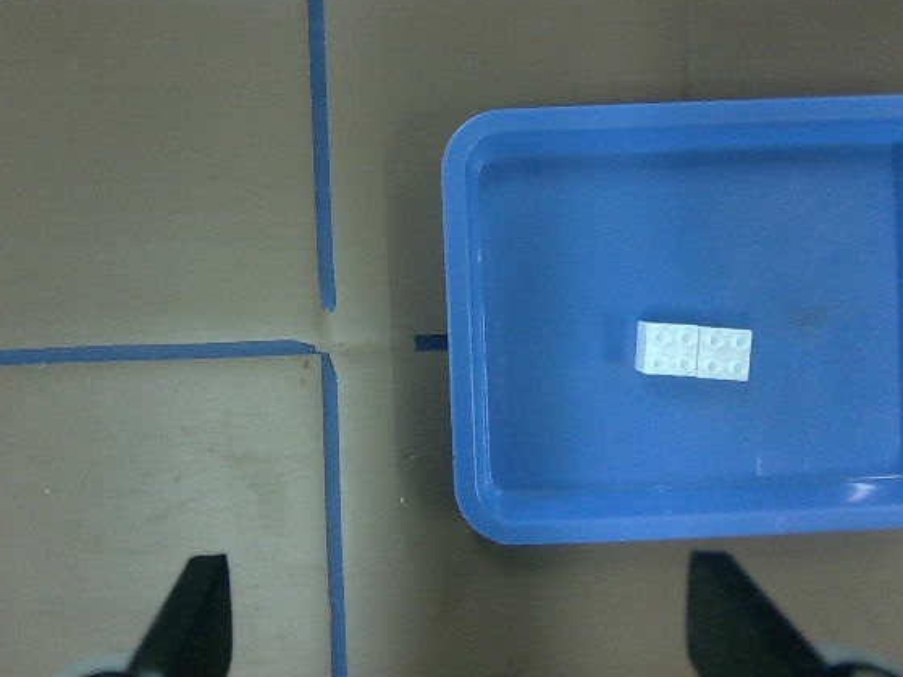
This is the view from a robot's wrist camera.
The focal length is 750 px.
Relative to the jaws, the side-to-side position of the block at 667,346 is 15.1 cm right.
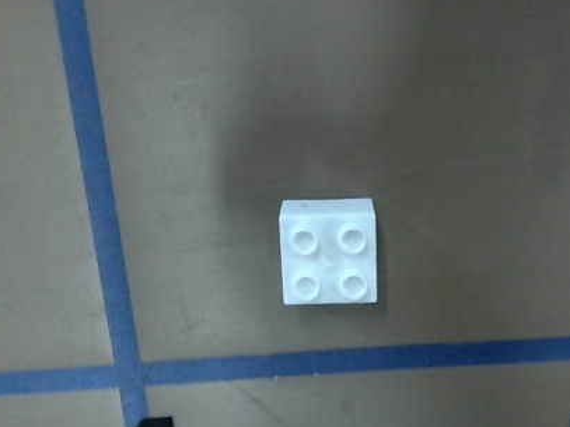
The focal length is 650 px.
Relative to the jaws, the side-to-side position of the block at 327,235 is 1.2 cm left.
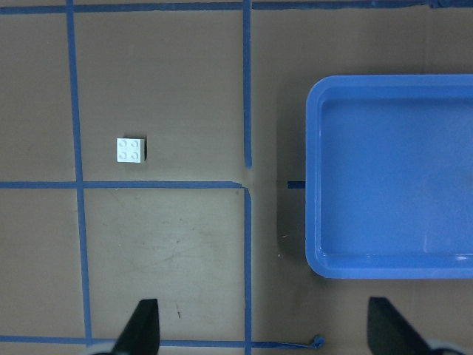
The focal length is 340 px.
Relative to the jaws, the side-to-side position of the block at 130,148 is 16.0 cm left.
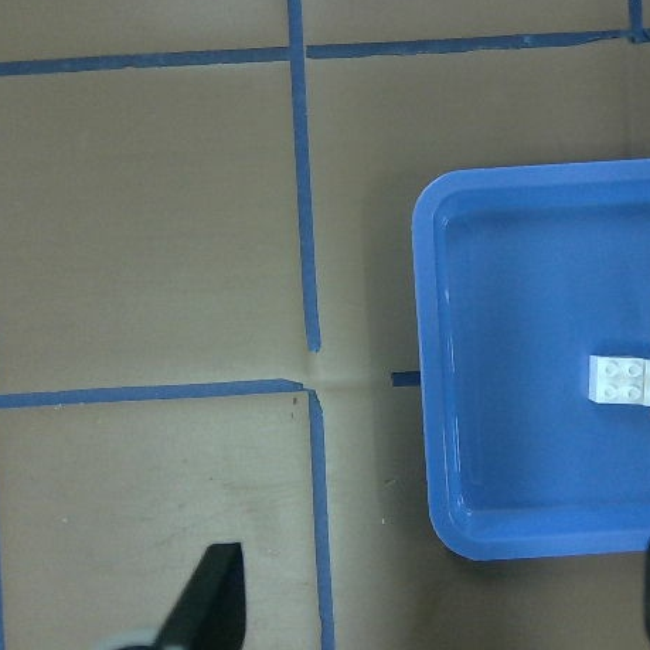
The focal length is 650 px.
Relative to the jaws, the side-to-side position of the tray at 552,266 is 10.0 cm right.
